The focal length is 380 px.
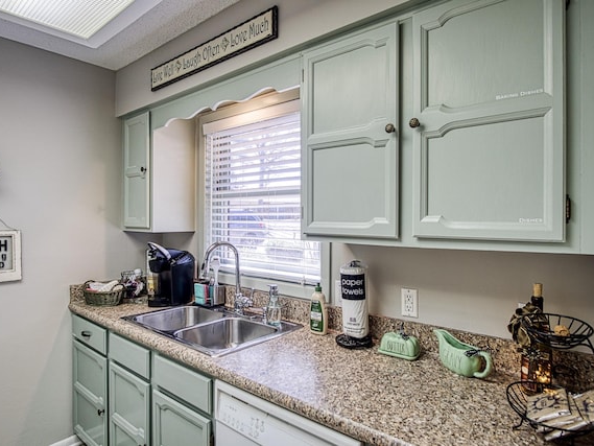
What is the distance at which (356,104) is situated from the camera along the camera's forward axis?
4.62ft

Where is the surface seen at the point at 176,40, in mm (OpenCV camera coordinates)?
(-689, -1050, 2204)

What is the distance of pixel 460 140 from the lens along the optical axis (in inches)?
45.5

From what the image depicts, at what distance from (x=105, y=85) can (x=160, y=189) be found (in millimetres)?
884

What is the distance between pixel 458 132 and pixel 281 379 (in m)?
0.97

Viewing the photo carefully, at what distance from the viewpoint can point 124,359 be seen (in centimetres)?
192

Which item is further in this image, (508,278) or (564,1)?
(508,278)

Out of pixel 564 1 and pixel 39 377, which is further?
pixel 39 377

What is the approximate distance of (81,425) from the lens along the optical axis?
94.3 inches

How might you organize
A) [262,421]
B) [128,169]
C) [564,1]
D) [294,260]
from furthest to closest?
[128,169], [294,260], [262,421], [564,1]

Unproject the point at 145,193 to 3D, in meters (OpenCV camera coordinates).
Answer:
(-0.99, -0.19, 2.51)

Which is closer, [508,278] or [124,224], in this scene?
[508,278]

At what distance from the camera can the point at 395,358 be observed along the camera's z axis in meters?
1.43

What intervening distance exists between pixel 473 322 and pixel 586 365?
1.14 feet

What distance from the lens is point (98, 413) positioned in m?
2.18

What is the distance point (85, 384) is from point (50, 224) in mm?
1014

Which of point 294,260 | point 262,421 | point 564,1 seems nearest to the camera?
point 564,1

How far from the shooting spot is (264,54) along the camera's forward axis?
1.71 metres

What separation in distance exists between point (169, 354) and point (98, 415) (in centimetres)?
101

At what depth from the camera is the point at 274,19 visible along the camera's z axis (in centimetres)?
166

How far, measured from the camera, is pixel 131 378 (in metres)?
1.87

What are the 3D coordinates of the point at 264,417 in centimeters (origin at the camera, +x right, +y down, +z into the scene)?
(-10, 63, 123)

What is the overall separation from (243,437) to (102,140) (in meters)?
2.22
